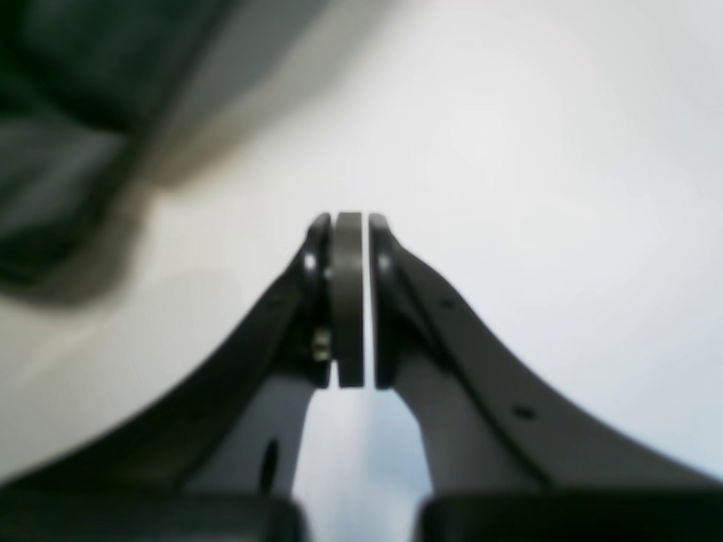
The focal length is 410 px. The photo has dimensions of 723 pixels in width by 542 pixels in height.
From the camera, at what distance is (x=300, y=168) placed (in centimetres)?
17.3

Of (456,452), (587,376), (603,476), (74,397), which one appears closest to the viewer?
(603,476)

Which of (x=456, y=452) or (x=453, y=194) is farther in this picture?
(x=453, y=194)

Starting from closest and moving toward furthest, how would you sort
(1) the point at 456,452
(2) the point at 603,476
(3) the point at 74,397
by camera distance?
(2) the point at 603,476, (1) the point at 456,452, (3) the point at 74,397

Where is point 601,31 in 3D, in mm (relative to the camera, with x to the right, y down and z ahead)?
(117, -117, 201)

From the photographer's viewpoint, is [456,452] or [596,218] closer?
[456,452]

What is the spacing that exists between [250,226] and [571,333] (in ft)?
0.57

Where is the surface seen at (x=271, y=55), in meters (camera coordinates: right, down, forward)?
(-0.036, -0.085, 0.163)

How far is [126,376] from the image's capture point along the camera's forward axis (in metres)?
0.17

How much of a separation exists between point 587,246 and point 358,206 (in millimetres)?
126

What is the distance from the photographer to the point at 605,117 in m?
0.21

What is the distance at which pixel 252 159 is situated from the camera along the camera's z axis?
168 mm

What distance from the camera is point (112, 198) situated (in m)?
0.15

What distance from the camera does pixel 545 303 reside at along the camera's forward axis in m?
0.22

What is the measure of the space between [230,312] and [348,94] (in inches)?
4.11

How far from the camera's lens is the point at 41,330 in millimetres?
154

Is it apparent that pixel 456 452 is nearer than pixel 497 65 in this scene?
Yes

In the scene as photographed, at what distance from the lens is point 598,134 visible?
0.689 ft

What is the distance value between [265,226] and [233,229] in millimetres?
13

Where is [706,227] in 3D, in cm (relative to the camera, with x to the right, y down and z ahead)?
(19.5, -2.5, 23.5)

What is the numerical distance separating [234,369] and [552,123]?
0.20 meters

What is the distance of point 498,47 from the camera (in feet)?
0.62
